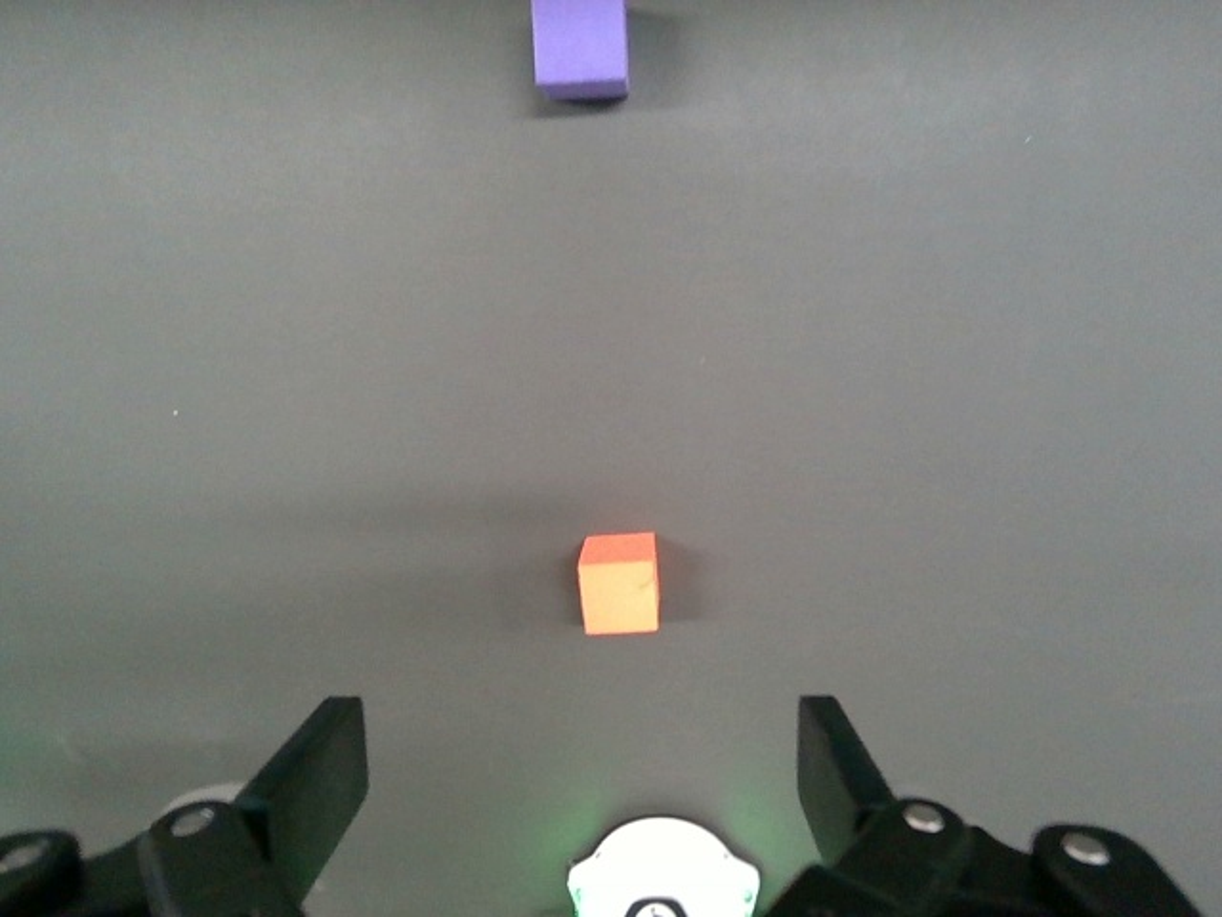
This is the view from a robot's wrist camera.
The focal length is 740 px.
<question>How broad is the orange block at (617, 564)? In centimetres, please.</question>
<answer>6.4 cm</answer>
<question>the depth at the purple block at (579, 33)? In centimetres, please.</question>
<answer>49.2 cm</answer>
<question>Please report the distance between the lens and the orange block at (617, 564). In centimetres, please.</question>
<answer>60.2 cm</answer>
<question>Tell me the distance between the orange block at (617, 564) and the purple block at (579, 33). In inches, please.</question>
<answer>15.3 in</answer>
